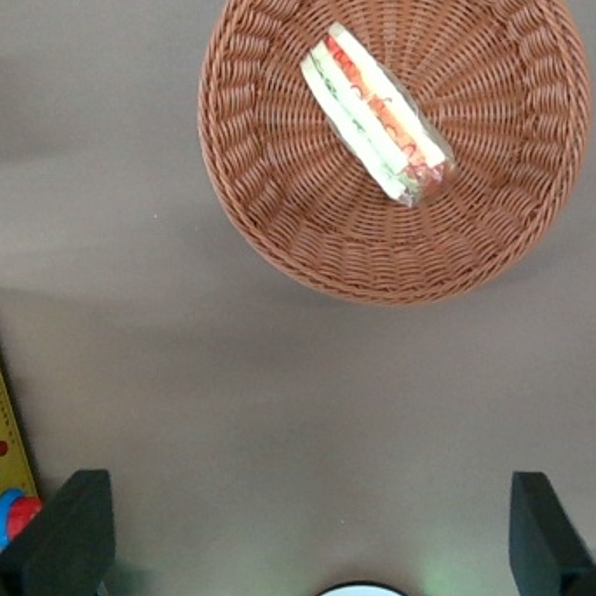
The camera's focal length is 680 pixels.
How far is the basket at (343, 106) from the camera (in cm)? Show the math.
Actual span ≈ 28.8 cm
Endpoints: (199, 106), (588, 106)
Apparent span = 588 - 199 = 389 px
Distance = focal length * actual span / apparent span = 680 * 28.8 / 389 = 50.3 cm
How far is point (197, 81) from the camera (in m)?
0.55
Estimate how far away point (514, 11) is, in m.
0.50
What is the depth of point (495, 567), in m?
0.70
